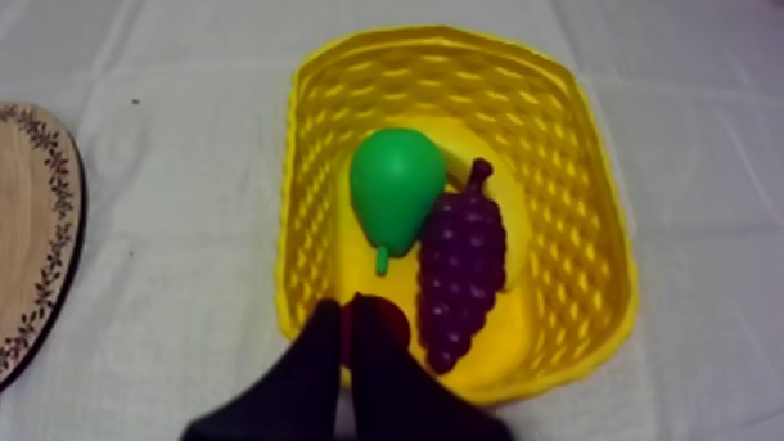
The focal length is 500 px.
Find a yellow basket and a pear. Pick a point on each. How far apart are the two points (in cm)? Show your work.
Yellow basket: at (318, 151), depth ≈ 31.5 cm
Pear: at (393, 189), depth ≈ 30.6 cm
Difference across the image ≈ 5.3 cm
Depth difference = 31.5 - 30.6 = 0.9 cm
Straight-line distance = sqrt(difference across the image^2 + depth difference^2) = sqrt(5.3^2 + 0.9^2) = 5.4 cm
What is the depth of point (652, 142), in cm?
39.6
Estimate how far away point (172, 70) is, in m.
0.426
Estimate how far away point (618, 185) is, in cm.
37.2
